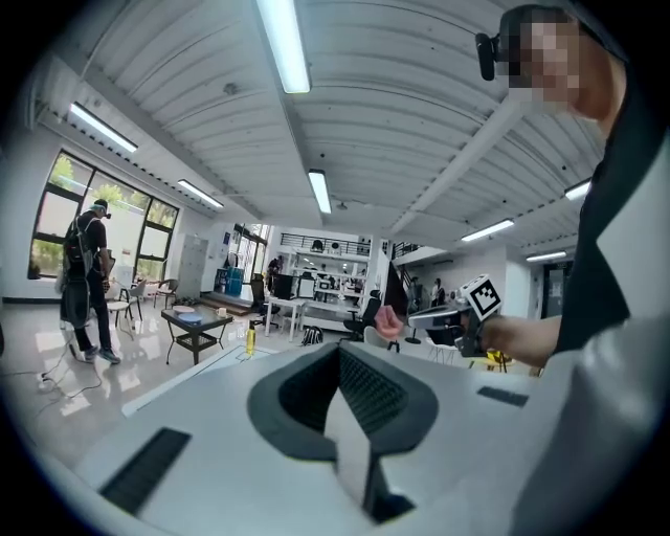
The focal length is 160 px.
what is distance between pixel (472, 249) and the spot near (248, 340)
Give it in feet. 19.5
What's the distance from my viewpoint to the spot near (248, 340) (feet)? 2.6
Please report the distance between the lens and pixel (415, 349). Give it in feet. 10.2
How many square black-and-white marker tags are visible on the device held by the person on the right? There is one square marker tag visible.
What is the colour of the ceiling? White
How much distance separates the camera from pixel (231, 263) (feet)? 15.6
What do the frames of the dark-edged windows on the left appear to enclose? Clear glass panes
